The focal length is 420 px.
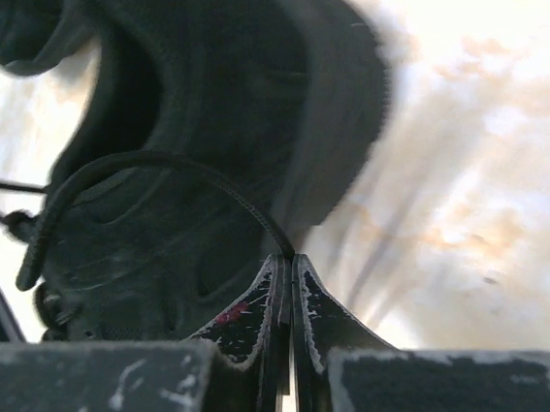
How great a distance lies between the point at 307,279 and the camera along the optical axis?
115 mm

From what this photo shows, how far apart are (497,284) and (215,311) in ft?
0.348

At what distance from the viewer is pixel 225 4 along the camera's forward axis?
0.419ft

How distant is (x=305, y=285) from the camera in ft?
0.360

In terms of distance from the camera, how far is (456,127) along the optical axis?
0.167 m

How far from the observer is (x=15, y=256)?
1.300ft

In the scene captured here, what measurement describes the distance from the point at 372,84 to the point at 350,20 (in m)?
0.027

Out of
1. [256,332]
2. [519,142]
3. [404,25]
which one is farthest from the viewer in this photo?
[404,25]

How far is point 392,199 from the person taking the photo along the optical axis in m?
0.181

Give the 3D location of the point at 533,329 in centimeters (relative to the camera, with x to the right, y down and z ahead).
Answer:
(9.3, 4.4, 14.4)

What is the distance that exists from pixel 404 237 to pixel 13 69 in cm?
32.2

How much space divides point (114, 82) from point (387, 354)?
6.00 inches

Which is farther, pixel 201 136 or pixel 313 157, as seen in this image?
pixel 313 157

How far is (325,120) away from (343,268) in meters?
0.072

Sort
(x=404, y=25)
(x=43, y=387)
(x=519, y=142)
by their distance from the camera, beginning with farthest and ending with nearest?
(x=404, y=25), (x=519, y=142), (x=43, y=387)

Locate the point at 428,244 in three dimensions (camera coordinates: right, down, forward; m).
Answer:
(0.064, 0.016, 0.170)

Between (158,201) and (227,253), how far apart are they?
32mm

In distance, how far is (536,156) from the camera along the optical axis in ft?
0.486

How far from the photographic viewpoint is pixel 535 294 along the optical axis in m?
0.144

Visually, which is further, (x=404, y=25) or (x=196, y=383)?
(x=404, y=25)

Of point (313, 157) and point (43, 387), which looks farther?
point (313, 157)

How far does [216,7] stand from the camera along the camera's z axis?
126 millimetres

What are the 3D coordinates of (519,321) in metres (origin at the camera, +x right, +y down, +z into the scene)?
(0.089, 0.042, 0.147)
